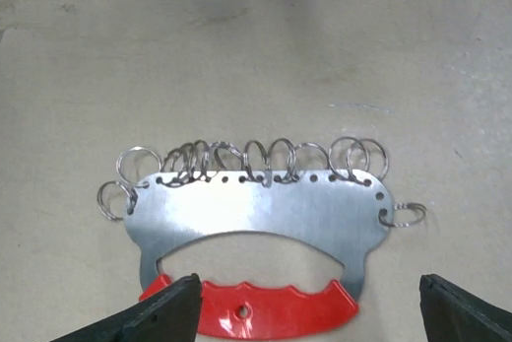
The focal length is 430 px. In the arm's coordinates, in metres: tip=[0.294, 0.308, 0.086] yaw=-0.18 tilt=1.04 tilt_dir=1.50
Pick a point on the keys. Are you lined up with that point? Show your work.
Keys: at (257, 160)
Where the gripper would land if lowered straight down: (334, 307)
Error right in the image ≈ -0.042 m
Error up in the image ≈ 0.081 m
Image right, in the arm's axes = (cos(yaw), sin(yaw)) = (cos(-0.18), sin(-0.18)) = (0.984, -0.179)
Image up, in the arm's axes = (-sin(yaw), cos(yaw)) = (0.179, 0.984)
Move = error right * image right + error up * image up = -0.042 * (0.984, -0.179) + 0.081 * (0.179, 0.984) = (-0.027, 0.087) m
Target = tip + move = (0.294, 0.308) + (-0.027, 0.087) = (0.267, 0.395) m
Length of the move = sqrt((-0.027)^2 + 0.087^2) = 0.091 m
Lined up (within 0.02 m)? 0.091 >= 0.02, so no
